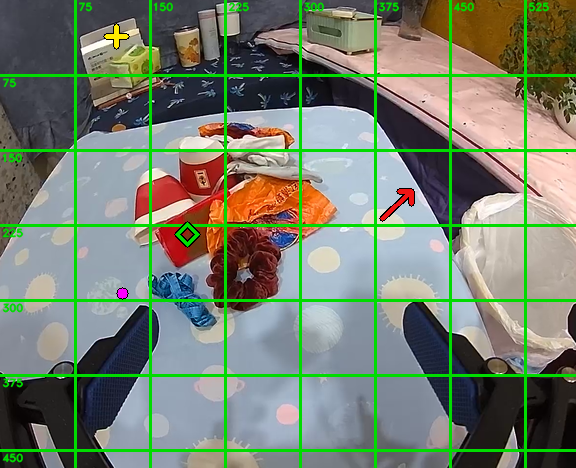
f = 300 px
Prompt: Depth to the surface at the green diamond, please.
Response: I'd say 0.311 metres.

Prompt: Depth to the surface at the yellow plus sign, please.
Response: 0.694 metres.

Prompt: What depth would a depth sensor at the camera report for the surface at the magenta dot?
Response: About 0.296 metres from the camera.

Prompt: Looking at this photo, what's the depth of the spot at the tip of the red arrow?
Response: It's 0.392 metres away.

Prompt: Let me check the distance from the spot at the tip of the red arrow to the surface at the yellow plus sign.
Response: ~0.971 metres

